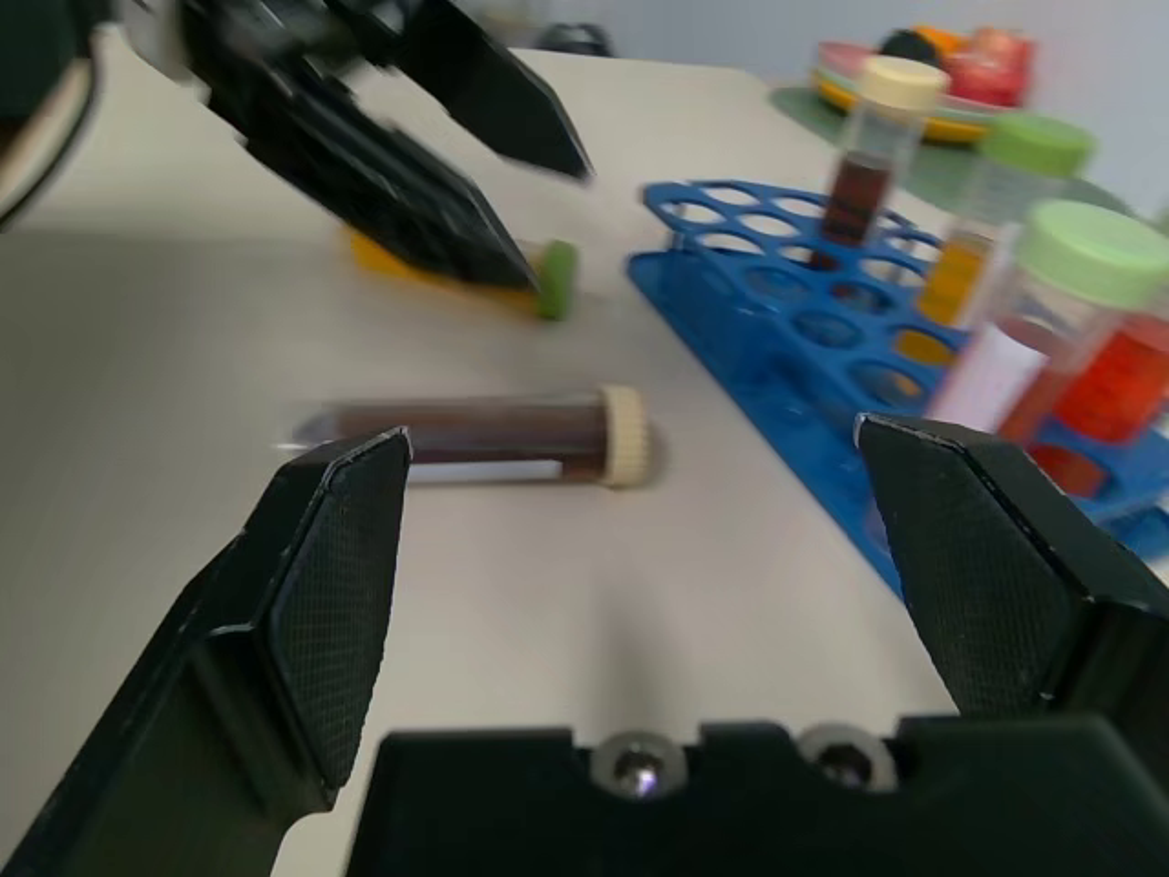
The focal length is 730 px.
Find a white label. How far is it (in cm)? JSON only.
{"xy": [996, 369], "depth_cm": 19.0}
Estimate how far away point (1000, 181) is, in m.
0.248
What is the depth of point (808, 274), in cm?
29.4
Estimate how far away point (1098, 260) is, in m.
0.164
